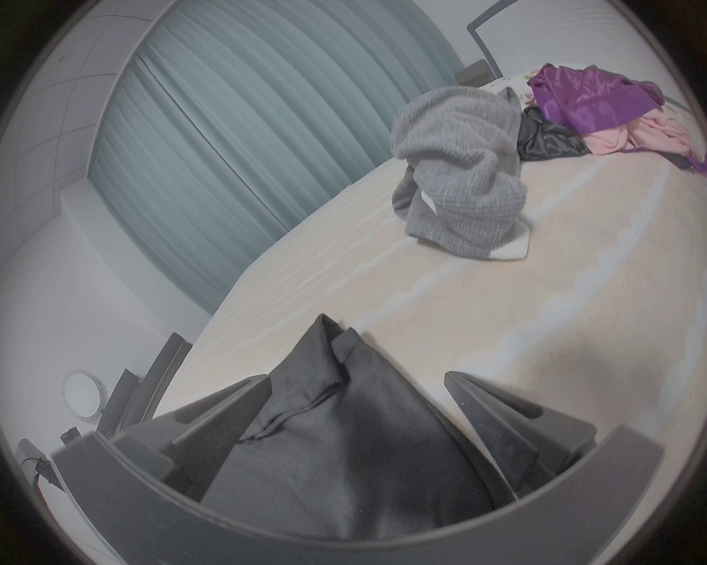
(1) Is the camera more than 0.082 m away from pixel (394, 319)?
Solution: Yes
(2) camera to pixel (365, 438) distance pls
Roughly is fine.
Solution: Estimated at 8 cm.
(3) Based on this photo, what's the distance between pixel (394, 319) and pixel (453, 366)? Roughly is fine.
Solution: It's about 6 cm.
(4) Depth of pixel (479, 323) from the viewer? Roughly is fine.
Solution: Pixel (479, 323) sits about 10 cm away.
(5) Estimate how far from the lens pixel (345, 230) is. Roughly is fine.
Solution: It's about 37 cm away.
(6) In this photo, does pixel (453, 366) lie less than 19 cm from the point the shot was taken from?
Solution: Yes
